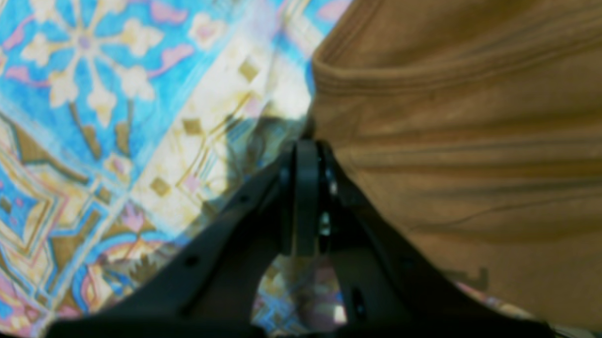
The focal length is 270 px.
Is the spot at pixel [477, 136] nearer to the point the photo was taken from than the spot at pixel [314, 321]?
yes

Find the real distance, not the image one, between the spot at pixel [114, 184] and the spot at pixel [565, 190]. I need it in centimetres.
19.8 cm

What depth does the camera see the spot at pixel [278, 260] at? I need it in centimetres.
13.1 cm

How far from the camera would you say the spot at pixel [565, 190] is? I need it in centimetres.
10.9 cm

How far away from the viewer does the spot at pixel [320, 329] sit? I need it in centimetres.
13.9 cm

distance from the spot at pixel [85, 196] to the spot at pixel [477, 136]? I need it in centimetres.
17.5 cm

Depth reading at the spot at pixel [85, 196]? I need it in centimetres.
12.5 cm

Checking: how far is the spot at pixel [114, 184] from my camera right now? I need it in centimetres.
12.4 cm

